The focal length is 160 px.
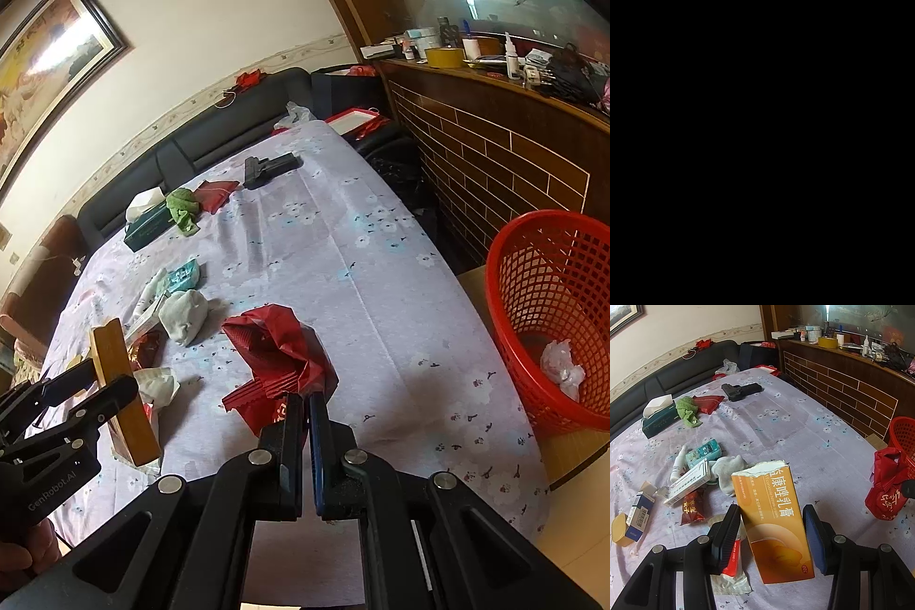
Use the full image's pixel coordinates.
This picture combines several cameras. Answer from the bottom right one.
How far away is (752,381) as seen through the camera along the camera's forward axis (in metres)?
0.57

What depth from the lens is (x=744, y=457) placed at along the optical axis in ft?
1.04

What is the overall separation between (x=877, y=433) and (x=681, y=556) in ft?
2.75

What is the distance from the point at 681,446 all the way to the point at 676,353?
1486 mm

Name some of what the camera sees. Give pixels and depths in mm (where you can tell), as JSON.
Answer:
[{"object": "tissue box", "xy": [659, 418], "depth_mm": 436}, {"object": "wooden counter", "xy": [851, 397], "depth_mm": 671}, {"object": "red snack packet", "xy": [692, 510], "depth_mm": 221}, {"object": "green cloth", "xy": [688, 410], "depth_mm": 435}, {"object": "grey sock", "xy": [728, 471]}, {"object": "torn orange medicine box", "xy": [773, 517], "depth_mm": 103}]

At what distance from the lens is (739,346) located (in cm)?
124.9

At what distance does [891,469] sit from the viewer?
120mm

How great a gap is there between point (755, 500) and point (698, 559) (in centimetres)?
5.8

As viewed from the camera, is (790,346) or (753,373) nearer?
(753,373)

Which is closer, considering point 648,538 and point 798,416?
point 648,538

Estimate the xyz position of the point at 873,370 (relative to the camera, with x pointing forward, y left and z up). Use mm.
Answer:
(469, -449, 372)

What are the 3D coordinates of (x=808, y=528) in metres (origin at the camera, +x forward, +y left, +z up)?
(0.095, -0.030, -0.047)

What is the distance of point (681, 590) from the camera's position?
0.16 metres

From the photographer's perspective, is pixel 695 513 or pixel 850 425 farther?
pixel 850 425

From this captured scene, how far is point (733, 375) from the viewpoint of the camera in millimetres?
667

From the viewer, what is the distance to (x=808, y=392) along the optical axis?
3.249 feet

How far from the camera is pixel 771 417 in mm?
396

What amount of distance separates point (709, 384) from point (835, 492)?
67.0 centimetres
